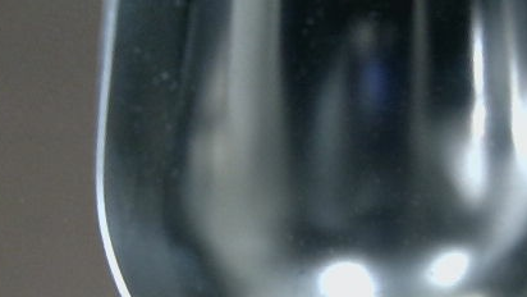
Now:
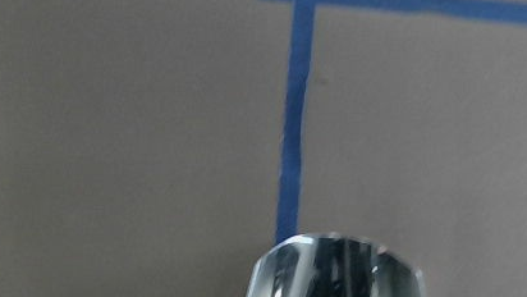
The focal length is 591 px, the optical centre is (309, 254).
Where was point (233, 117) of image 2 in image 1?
out of view
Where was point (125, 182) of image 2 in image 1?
out of view
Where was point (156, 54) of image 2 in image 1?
out of view
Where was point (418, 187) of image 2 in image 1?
out of view
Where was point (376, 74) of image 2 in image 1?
out of view
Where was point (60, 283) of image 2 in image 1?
out of view
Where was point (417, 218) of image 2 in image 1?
out of view
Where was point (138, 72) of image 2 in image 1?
out of view
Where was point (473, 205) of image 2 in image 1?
out of view
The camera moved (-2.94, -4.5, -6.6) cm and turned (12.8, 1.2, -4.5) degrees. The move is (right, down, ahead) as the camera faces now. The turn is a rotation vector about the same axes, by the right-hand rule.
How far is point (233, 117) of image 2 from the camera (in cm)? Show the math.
Same point in image 1: out of view, so can't triangulate
Estimated depth: about 26.4 cm
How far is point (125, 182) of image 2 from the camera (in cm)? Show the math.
Same point in image 1: out of view, so can't triangulate
Estimated depth: about 26.2 cm
